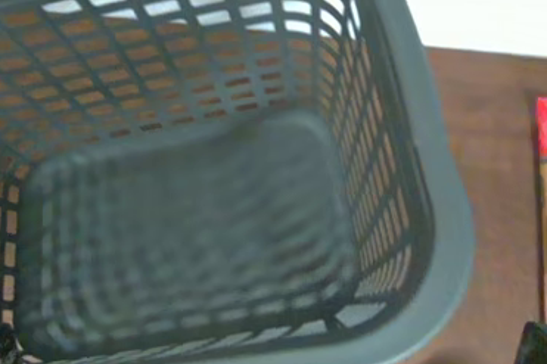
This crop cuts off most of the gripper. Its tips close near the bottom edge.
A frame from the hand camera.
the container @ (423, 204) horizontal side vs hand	Right.
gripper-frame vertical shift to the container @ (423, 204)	Down 1.7 in.
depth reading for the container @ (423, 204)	9.4 in.
